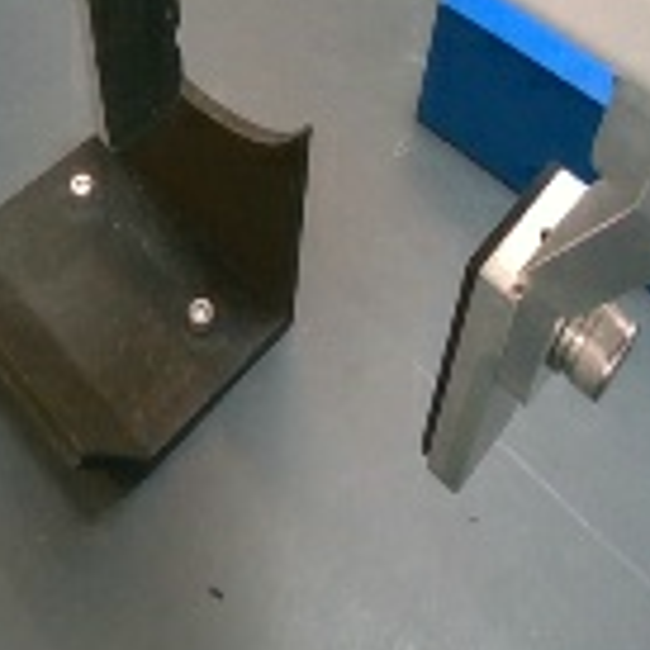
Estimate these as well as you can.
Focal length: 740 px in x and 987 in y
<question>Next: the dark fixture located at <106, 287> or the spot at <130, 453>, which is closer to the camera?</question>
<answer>spot at <130, 453></answer>
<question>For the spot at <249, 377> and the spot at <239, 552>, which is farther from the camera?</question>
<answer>spot at <249, 377></answer>
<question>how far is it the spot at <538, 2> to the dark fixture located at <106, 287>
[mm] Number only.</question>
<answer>244</answer>
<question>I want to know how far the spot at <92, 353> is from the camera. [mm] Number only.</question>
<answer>277</answer>
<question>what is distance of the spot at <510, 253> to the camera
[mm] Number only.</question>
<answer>116</answer>
